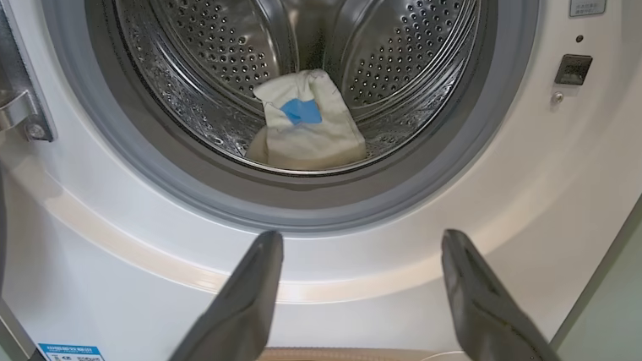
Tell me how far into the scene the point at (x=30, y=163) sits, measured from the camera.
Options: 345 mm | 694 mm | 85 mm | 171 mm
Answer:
345 mm
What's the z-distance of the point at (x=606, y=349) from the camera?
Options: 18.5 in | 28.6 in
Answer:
18.5 in
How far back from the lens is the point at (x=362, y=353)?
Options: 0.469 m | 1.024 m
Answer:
0.469 m
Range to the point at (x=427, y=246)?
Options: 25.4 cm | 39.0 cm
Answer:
39.0 cm
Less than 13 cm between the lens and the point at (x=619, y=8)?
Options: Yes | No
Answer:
No
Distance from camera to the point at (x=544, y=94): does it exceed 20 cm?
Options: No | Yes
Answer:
Yes
